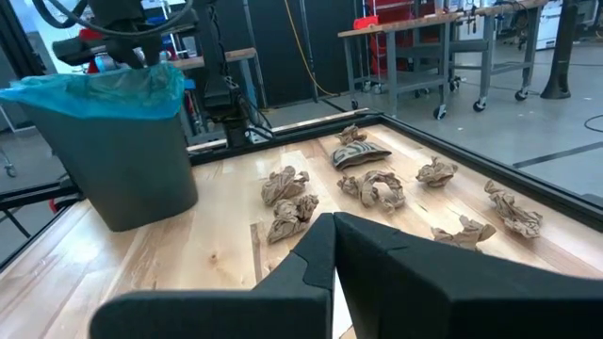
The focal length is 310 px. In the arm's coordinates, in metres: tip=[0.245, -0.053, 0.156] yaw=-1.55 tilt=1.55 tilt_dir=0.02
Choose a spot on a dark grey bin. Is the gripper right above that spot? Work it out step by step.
Dark grey bin: pixel (117, 165)
Spot straight below the gripper: below the picture
Offset right in the picture ≈ -0.289 m
Offset up in the picture ≈ 0.312 m
Picture right, in the arm's axes = (cos(yaw), sin(yaw)) = (cos(-1.55), sin(-1.55)) = (0.021, -1.000)
Picture up, in the arm's axes = (-sin(yaw), cos(yaw)) = (1.000, 0.021)
Move = offset right × picture right + offset up × picture up = -0.289 × (0.021, -1.000) + 0.312 × (1.000, 0.021) = (0.306, 0.296) m
Goal = tip + move = (0.245, -0.053) + (0.306, 0.296) = (0.551, 0.243) m
Distance to move = √(0.306² + 0.296²) = 0.426 m
Lined up (within 0.02 m)? 0.426 ≥ 0.02, so no
